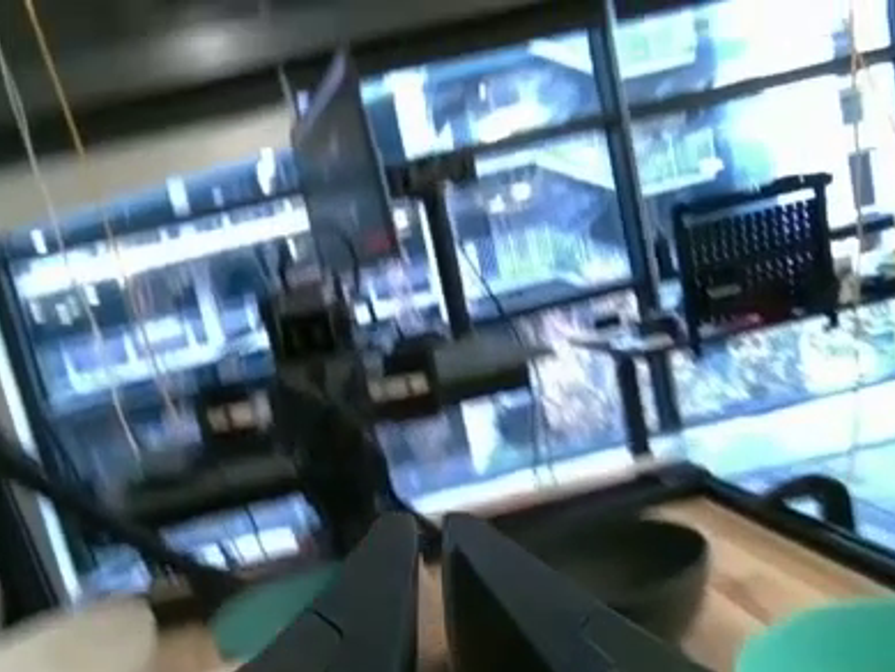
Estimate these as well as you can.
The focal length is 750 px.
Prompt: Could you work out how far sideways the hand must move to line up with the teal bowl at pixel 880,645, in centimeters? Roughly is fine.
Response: right 25

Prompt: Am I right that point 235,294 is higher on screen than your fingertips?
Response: yes

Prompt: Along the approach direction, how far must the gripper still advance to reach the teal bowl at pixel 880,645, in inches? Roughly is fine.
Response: 9

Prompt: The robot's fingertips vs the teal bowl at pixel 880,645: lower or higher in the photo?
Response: higher

